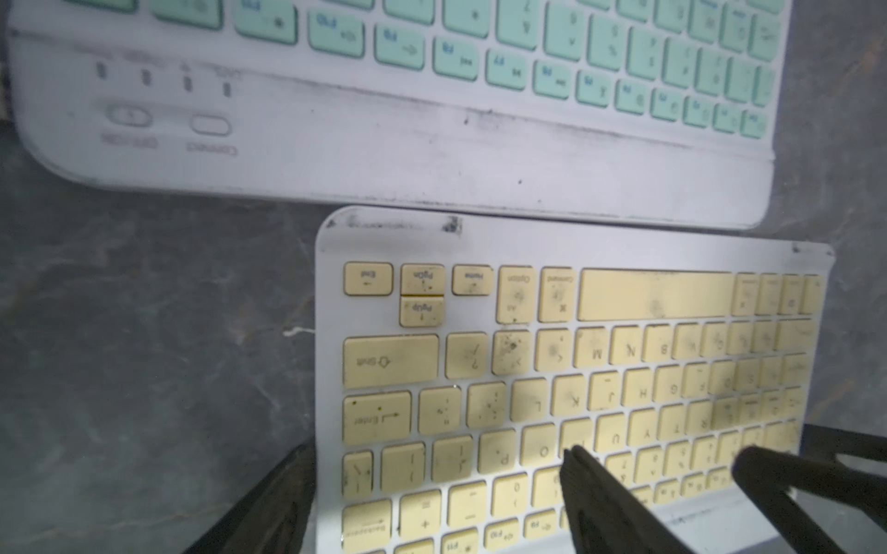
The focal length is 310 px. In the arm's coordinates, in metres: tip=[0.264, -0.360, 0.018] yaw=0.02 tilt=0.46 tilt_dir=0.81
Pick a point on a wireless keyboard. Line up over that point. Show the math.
Wireless keyboard: pixel (598, 110)
Where the gripper would land: (439, 453)
Error right in the image ~ 0.061 m
Error up in the image ~ 0.103 m
Image right, in the arm's axes = (cos(yaw), sin(yaw)) = (cos(0.02), sin(0.02)) = (1.000, 0.020)
Image up, in the arm's axes = (-sin(yaw), cos(yaw)) = (-0.020, 1.000)
Move = error right * image right + error up * image up = 0.061 * (1.000, 0.020) + 0.103 * (-0.020, 1.000) = (0.059, 0.104) m
Goal = tip + move = (0.264, -0.360) + (0.059, 0.104) = (0.323, -0.256) m
Length of the move = sqrt(0.059**2 + 0.104**2) = 0.120 m
Lined up before the move (within 0.02 m)? 0.120 >= 0.02, so no
